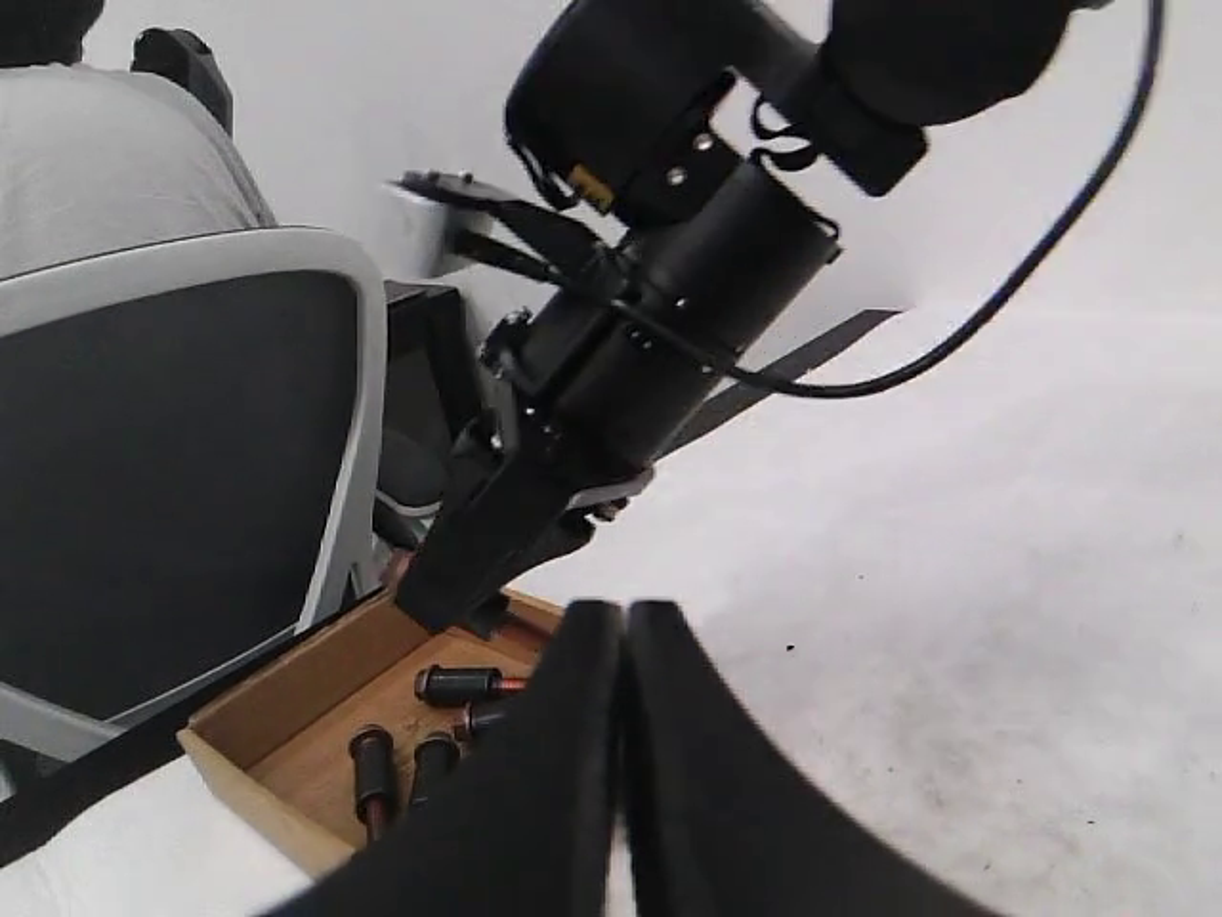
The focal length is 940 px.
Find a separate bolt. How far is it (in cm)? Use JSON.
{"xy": [440, 753], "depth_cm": 42.6}
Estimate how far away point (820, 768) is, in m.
0.39
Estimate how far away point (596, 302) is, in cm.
29.5
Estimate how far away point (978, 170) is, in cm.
78.6
